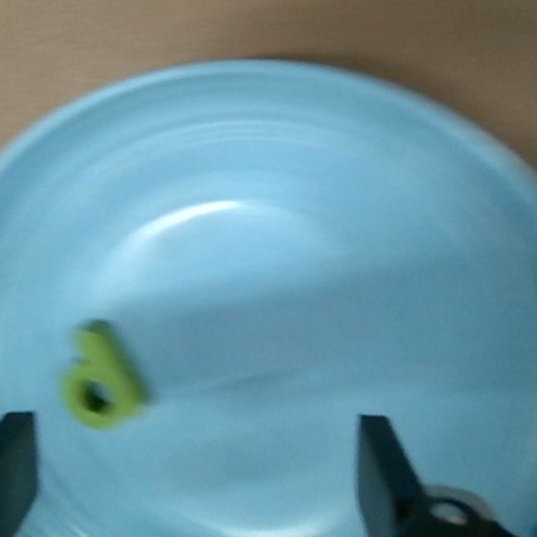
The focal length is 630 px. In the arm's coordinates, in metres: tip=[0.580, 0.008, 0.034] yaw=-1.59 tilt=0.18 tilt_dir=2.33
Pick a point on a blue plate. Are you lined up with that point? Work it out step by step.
Blue plate: pixel (359, 246)
Going straight down, the gripper lands at: (216, 394)
Error right in the picture ≈ 0.044 m
Error up in the picture ≈ 0.050 m
Picture right, in the arm's axes = (cos(yaw), sin(yaw)) = (cos(-1.59), sin(-1.59)) = (-0.019, -1.000)
Picture up, in the arm's axes = (-sin(yaw), cos(yaw)) = (1.000, -0.019)
Move = error right × picture right + error up × picture up = 0.044 × (-0.019, -1.000) + 0.050 × (1.000, -0.019) = (0.049, -0.045) m
New position = tip + move = (0.580, 0.008) + (0.049, -0.045) = (0.629, -0.037) m
Length of the move = √(0.049² + (-0.045)²) = 0.067 m
Lined up (within 0.02 m)? 0.067 ≥ 0.02, so no
